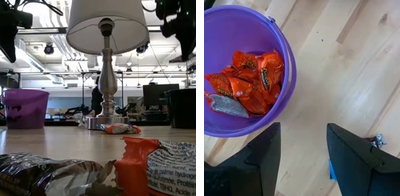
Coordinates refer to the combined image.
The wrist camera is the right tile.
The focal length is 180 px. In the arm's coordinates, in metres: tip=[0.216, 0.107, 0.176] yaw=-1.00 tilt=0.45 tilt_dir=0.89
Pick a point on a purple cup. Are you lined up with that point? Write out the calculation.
Purple cup: at (286, 60)
Spot straight below the gripper: (311, 119)
Offset right in the image ≈ -0.022 m
Offset up in the image ≈ 0.064 m
Image right, in the arm's axes = (cos(yaw), sin(yaw)) = (cos(-1.00), sin(-1.00)) = (0.540, -0.841)
Image up, in the arm's axes = (-sin(yaw), cos(yaw)) = (0.841, 0.540)
Move = offset right × image right + offset up × image up = -0.022 × (0.540, -0.841) + 0.064 × (0.841, 0.540) = (0.042, 0.053) m
Goal = tip + move = (0.216, 0.107) + (0.042, 0.053) = (0.258, 0.160) m
Length of the move = √(0.042² + 0.053²) = 0.068 m
Lined up (within 0.02 m)? 0.068 ≥ 0.02, so no
